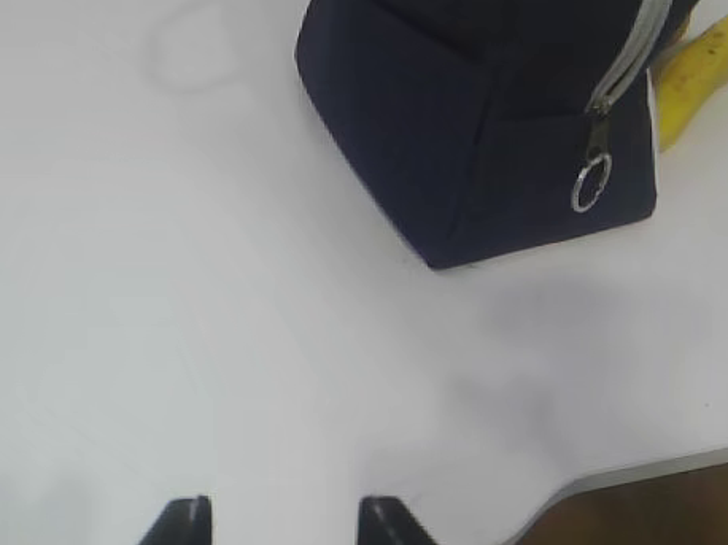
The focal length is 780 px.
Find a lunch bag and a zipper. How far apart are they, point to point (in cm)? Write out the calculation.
Lunch bag: pixel (488, 115), depth ≈ 36.9 cm
Zipper: pixel (627, 67), depth ≈ 36.6 cm
Gap in the image plane ≈ 6.6 cm
Depth gap = 36.9 − 36.6 = 0.3 cm
Distance = √(gap in the image plane² + depth gap²) = √(6.6² + 0.3²) = 6.6 cm
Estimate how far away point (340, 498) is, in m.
0.377
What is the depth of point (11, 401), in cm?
42.4
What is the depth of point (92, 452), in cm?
40.2
